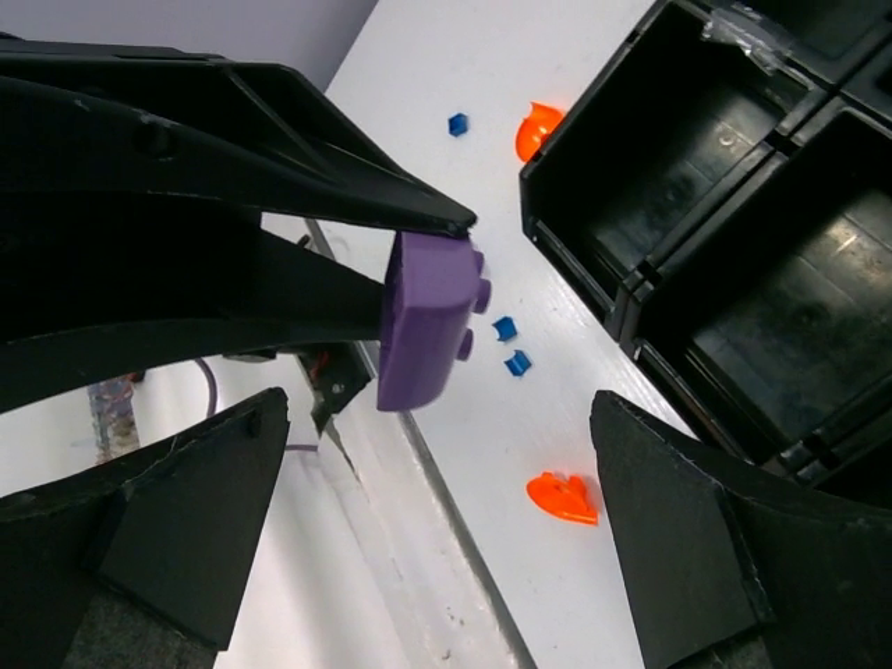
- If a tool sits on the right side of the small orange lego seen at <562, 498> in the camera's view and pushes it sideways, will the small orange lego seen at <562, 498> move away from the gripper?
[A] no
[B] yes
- [A] no
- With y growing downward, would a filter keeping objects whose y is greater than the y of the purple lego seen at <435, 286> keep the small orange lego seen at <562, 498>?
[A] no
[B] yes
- [B] yes
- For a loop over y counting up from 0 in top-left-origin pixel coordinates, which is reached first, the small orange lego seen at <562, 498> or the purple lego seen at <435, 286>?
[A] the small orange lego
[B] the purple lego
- [B] the purple lego
